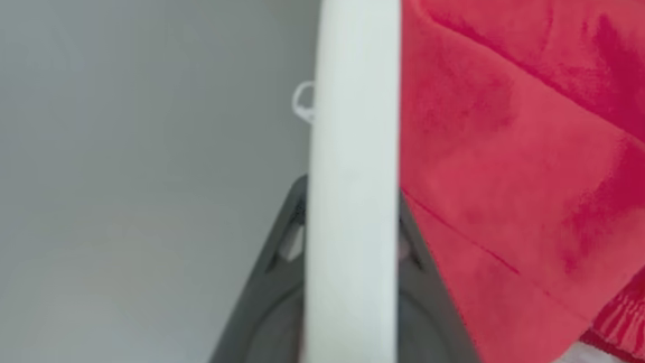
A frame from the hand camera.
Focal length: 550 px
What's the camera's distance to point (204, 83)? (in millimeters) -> Its depth is about 213mm.
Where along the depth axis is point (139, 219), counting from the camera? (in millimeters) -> It's 218mm away.
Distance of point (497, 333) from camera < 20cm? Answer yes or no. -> yes
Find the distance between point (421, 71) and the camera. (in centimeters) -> Around 14.2cm.
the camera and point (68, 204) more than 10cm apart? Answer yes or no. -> yes
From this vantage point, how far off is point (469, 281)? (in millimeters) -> Estimated at 140mm.
